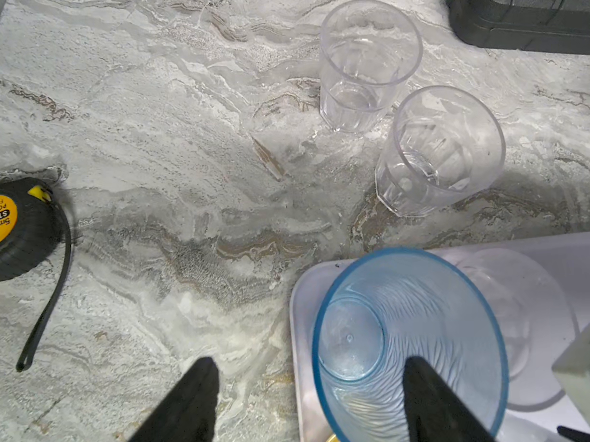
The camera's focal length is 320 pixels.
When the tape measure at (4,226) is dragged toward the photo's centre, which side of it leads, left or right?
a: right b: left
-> a
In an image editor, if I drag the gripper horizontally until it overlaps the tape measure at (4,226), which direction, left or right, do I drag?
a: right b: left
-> b
